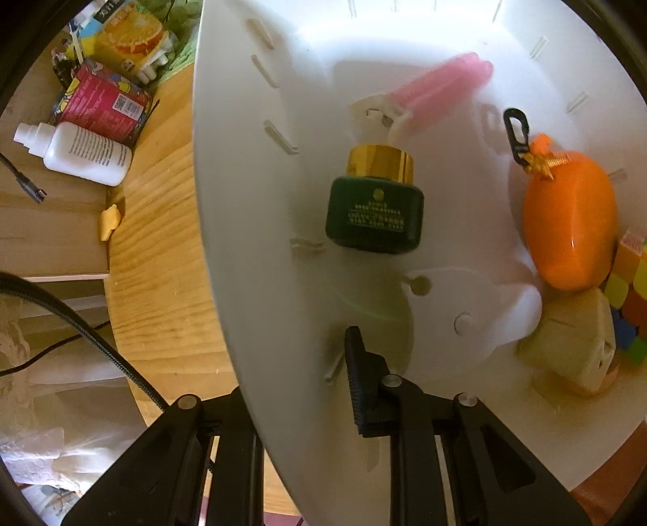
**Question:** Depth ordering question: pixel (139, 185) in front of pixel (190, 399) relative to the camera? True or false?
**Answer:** false

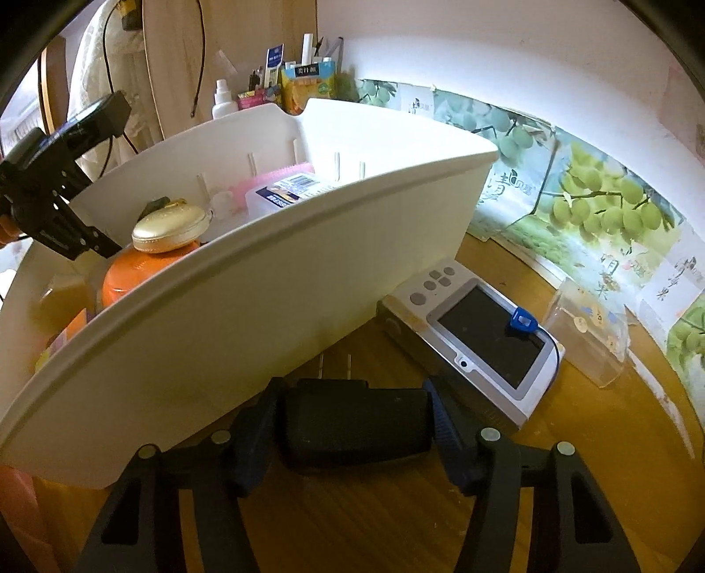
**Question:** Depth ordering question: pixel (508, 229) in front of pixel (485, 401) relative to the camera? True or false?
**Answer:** false

